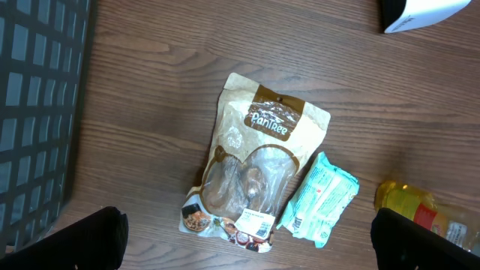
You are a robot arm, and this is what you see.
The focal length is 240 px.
**Question:** Which horizontal way, in image terms, does the teal packet need to be moved to align with the gripper? Answer in JSON.
**Answer:** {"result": "left"}

**Question:** From the brown snack pouch located at (271, 126) to the teal packet located at (327, 191): what is the 3D move in camera-relative left/right, up/down and forward/back? Use millimetres. A rough figure will do. Count left and up and forward as positive. Answer in JSON.
**Answer:** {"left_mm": -79, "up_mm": -91, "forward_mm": 1}

